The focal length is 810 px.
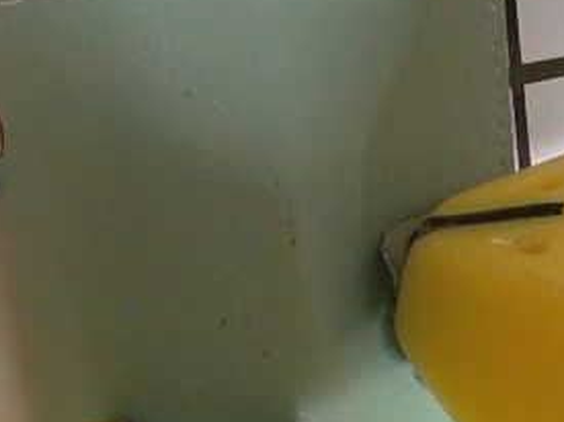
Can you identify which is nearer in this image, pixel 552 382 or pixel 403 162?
pixel 552 382

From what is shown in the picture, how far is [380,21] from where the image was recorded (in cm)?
9.8

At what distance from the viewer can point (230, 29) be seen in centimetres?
8.4

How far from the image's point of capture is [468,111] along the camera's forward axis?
4.41 inches

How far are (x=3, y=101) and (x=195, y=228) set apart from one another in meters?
0.024

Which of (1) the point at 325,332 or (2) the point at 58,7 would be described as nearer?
(2) the point at 58,7

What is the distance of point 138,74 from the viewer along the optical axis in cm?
8.0

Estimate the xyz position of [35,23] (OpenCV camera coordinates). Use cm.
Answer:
(-2.4, -1.9, 7.8)

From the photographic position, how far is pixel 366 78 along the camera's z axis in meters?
0.097

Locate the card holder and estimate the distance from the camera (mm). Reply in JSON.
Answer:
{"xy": [234, 207], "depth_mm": 87}

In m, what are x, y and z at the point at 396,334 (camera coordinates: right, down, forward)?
(0.015, 0.016, 0.107)

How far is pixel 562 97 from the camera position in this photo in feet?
0.556

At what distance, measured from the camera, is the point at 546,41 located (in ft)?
0.540

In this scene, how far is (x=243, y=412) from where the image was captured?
93 millimetres

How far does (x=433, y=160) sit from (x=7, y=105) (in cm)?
5.5

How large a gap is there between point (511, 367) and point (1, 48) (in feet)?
0.202

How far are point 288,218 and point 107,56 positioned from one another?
0.027 metres
